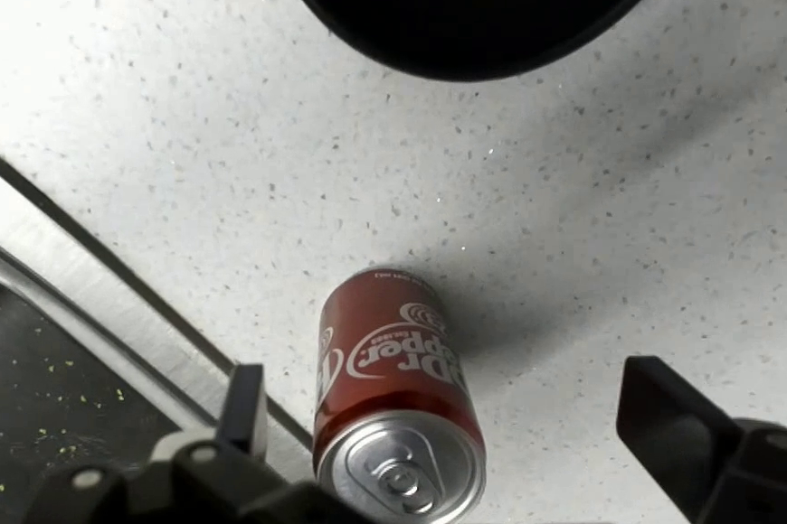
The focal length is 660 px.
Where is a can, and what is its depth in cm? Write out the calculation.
Position in the image: (399, 446)
Edge pixels: (317, 399), (469, 399)
Apparent size = 469 - 317 = 152 px
Real size ≈ 5.2 cm
Distance = focal length × real size / apparent size = 660 × 5.2 / 152 = 22.6 cm
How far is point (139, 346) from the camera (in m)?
0.312
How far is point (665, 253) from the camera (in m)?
0.282
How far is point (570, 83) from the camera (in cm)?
25.0
